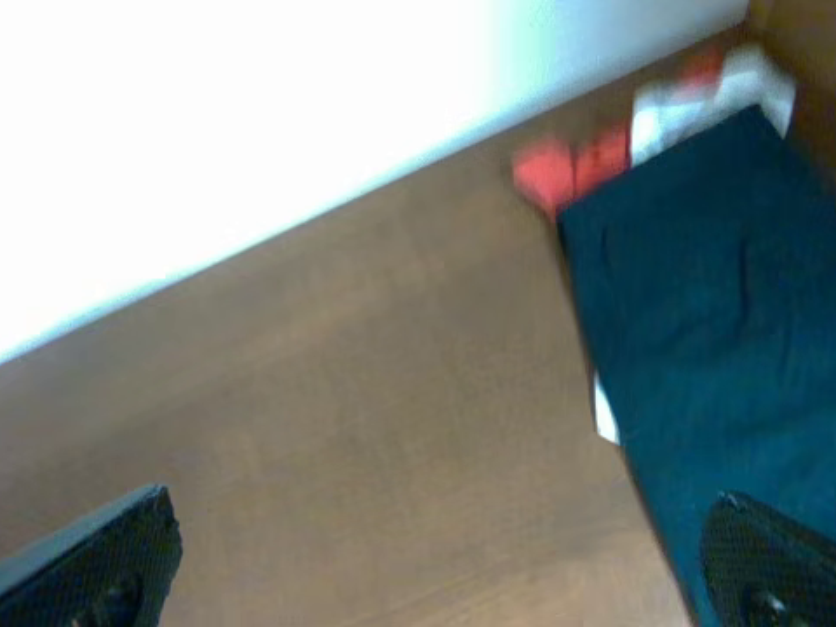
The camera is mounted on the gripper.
Question: How far away from the fingertips is the black garment at x=802, y=384 (millimetres)? No need to be exact.
Answer: 443

